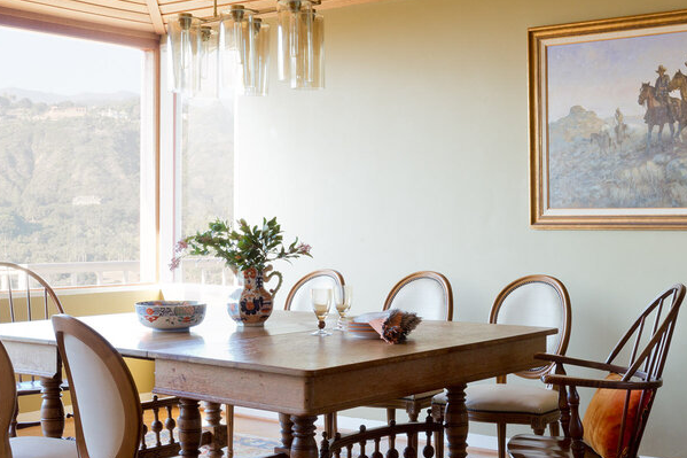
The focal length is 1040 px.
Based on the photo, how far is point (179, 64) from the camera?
4.08 meters

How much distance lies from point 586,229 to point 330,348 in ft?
7.42

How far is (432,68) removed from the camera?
5961 mm

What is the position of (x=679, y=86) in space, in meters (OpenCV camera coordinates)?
(1.63, -0.69, 4.98)

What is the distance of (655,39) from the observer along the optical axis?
504 cm

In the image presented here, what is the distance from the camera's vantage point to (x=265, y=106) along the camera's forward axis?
267 inches

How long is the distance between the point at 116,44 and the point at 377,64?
1954 millimetres

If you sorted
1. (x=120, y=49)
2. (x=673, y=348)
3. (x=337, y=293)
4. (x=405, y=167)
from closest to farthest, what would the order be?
1. (x=337, y=293)
2. (x=673, y=348)
3. (x=405, y=167)
4. (x=120, y=49)

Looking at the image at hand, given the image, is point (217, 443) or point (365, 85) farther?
point (365, 85)

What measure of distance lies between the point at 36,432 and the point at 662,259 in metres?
3.69

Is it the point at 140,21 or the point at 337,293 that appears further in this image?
the point at 140,21

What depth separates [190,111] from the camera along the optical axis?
7287 mm

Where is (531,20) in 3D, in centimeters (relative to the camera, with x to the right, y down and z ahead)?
(100, -111, 553)

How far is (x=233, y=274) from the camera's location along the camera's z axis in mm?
4264

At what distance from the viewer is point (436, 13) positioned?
593cm

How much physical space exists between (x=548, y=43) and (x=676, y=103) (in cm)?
78

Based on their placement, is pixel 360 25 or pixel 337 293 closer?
pixel 337 293

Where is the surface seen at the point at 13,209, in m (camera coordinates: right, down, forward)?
(-2.05, -0.12, 6.65)

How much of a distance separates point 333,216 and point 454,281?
98 cm

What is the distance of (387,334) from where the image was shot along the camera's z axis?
3.60m

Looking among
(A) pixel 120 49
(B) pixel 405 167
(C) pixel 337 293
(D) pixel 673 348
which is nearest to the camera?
(C) pixel 337 293

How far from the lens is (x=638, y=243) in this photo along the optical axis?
5.14 meters

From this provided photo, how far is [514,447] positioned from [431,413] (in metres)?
1.02
